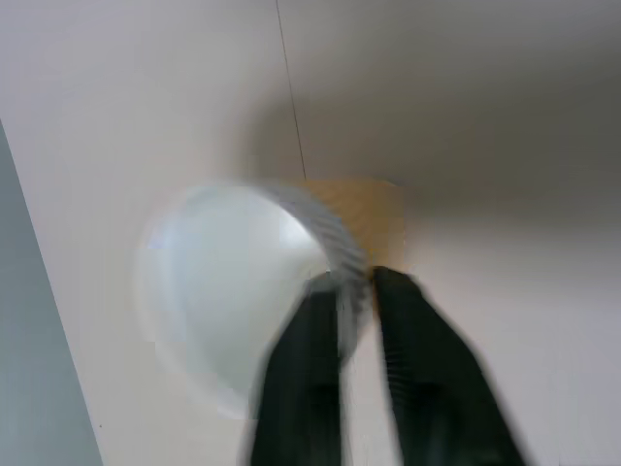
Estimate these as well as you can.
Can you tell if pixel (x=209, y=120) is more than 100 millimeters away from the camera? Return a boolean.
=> True
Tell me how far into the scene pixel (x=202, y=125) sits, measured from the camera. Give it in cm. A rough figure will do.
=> 23
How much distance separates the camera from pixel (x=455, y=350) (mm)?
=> 69
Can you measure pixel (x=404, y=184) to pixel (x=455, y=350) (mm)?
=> 105
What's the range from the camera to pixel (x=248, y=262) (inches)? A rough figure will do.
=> 5
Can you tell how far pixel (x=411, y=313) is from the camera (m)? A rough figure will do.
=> 0.08
